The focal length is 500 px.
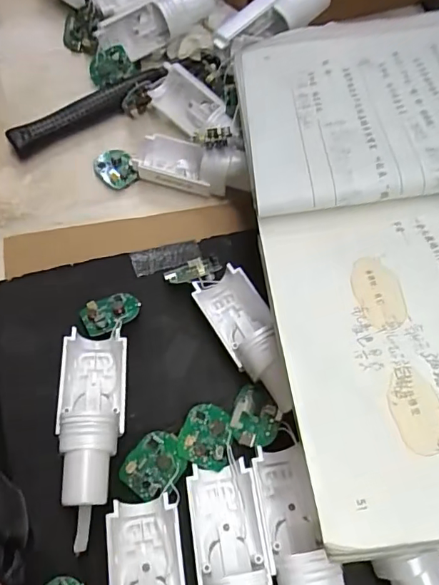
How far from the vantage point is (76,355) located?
287 mm

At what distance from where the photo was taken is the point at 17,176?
14.26 inches

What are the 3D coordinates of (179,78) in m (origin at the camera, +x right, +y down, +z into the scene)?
(-0.030, -0.160, 0.369)

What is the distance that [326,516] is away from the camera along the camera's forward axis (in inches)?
7.62

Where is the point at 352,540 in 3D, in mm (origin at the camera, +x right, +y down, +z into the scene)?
(49, 92, 184)

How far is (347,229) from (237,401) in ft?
0.375

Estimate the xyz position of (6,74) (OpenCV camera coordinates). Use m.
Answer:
(-0.171, -0.175, 0.397)

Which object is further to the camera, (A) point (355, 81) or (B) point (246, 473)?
(A) point (355, 81)

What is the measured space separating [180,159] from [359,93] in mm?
128

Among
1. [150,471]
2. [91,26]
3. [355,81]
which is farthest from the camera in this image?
[91,26]

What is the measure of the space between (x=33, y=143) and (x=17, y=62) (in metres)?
0.097

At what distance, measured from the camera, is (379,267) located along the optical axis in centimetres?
23.7

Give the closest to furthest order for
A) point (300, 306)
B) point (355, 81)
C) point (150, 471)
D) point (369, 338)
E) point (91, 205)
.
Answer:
point (369, 338) → point (300, 306) → point (150, 471) → point (355, 81) → point (91, 205)

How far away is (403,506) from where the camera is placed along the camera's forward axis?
0.186 m

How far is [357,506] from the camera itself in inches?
7.55

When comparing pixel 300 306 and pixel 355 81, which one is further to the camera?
pixel 355 81

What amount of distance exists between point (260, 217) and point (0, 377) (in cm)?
17.4

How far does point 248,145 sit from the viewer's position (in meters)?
0.301

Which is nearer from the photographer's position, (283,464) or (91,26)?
(283,464)

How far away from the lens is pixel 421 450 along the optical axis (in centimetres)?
19.1

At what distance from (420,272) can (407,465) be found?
8.8cm

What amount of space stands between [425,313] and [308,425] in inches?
2.77

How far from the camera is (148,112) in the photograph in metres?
0.393
